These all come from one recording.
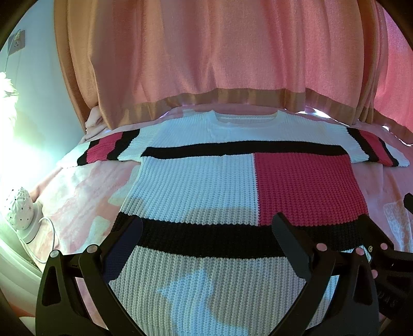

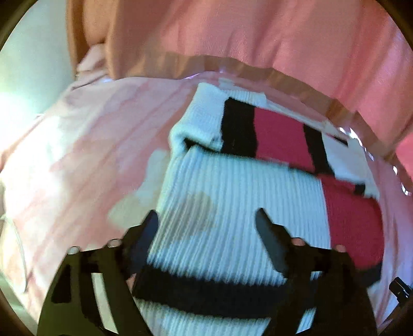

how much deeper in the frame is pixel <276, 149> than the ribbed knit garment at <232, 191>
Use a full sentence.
Pixel <276, 149> is more remote from the camera than the ribbed knit garment at <232, 191> by 1.6 inches.
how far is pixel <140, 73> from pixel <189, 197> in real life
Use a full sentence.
A straight line from pixel <189, 197> to pixel <140, 73> would be 12.8 inches long.
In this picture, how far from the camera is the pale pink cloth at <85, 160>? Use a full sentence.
Looking through the camera, the pale pink cloth at <85, 160> is about 7.0 inches away.
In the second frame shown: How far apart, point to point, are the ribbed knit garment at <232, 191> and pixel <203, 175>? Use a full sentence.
The 3D distance between the ribbed knit garment at <232, 191> and pixel <203, 175> comes to 1.5 inches.
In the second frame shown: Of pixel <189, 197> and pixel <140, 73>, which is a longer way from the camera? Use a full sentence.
Between pixel <189, 197> and pixel <140, 73>, the more distant from the lens is pixel <140, 73>.
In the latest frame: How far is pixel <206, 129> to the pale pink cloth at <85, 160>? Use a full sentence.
The pale pink cloth at <85, 160> lies at a distance from pixel <206, 129> of about 7.0 inches.
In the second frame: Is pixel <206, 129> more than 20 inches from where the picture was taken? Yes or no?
no
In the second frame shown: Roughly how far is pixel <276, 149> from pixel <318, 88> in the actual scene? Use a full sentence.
The straight-line distance between pixel <276, 149> and pixel <318, 88> is 10.5 inches.
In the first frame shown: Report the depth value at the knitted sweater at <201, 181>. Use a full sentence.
The distance from the camera to the knitted sweater at <201, 181> comes out to 10.8 inches.
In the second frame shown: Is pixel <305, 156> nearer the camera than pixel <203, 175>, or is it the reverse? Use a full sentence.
Out of pixel <305, 156> and pixel <203, 175>, closest to the camera is pixel <203, 175>.
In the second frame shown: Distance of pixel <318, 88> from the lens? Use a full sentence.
Along the camera's viewing axis, pixel <318, 88> is 11.6 inches out.
